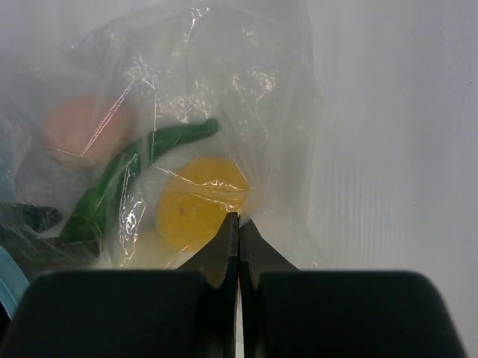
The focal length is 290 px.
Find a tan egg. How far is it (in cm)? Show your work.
Location: (87, 130)
Endpoints: (88, 95), (88, 167)
Apparent size = 167 - 95 = 72 px
Real size ~ 5.4 cm
Depth = focal length * real size / apparent size = 290 * 5.4 / 72 = 21.8 cm
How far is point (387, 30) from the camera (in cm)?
20.0
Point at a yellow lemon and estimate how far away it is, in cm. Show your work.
Location: (208, 189)
Endpoints: (161, 235), (236, 166)
Apparent size = sqrt((236 - 161)**2 + (235 - 166)**2) = 102 px
Real size ~ 7.1 cm
Depth = focal length * real size / apparent size = 290 * 7.1 / 102 = 20.2 cm
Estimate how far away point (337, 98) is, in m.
0.207
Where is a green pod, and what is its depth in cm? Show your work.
Location: (97, 208)
Endpoints: (61, 240), (187, 124)
Apparent size = sqrt((187 - 61)**2 + (240 - 124)**2) = 171 px
Real size ~ 12.6 cm
Depth = focal length * real size / apparent size = 290 * 12.6 / 171 = 21.4 cm
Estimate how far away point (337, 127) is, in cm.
20.9
